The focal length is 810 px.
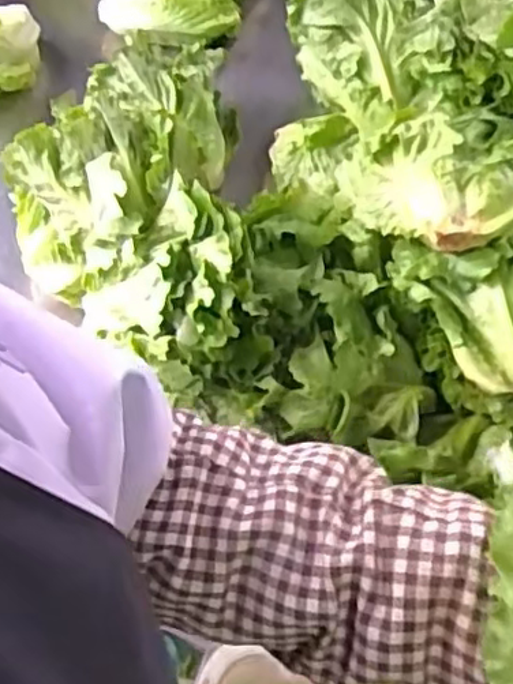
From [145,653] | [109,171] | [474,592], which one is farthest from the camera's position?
[109,171]

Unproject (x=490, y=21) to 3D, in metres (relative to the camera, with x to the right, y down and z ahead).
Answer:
(0.178, -0.249, 0.638)

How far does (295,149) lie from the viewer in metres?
0.759

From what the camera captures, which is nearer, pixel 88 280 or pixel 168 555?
pixel 168 555

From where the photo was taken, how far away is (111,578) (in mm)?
269

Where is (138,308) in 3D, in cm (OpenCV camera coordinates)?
(-8.4, -2.4, 56.1)

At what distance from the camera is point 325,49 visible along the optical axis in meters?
0.679

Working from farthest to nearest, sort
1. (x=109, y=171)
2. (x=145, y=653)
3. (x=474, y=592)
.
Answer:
(x=109, y=171) → (x=474, y=592) → (x=145, y=653)

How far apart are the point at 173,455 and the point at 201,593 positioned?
61 mm

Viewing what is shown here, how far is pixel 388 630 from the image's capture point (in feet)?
1.133

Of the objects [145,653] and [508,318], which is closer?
[145,653]

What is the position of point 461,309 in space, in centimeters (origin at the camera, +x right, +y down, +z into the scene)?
(14.2, -2.4, 59.4)

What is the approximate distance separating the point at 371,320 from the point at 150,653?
36.4 centimetres

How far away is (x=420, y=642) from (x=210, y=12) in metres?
0.714

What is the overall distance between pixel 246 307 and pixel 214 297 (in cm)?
3.5

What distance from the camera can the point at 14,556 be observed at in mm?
229

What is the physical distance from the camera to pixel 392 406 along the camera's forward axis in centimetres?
59.0

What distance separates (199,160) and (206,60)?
0.516 feet

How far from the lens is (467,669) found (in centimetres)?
34.5

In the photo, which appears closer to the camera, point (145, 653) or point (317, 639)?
point (145, 653)

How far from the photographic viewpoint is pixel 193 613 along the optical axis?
372mm

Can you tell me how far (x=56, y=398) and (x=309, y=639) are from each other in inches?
6.03

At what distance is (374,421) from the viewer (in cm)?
58.5
